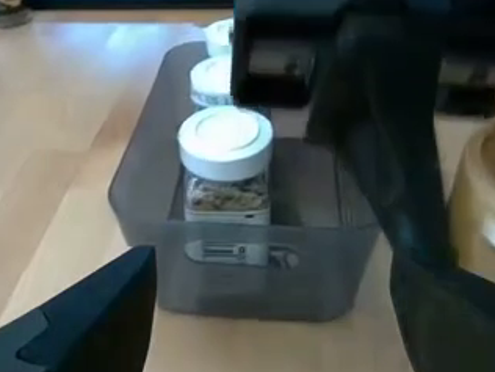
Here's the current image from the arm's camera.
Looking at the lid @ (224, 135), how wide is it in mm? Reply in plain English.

roughly 42 mm

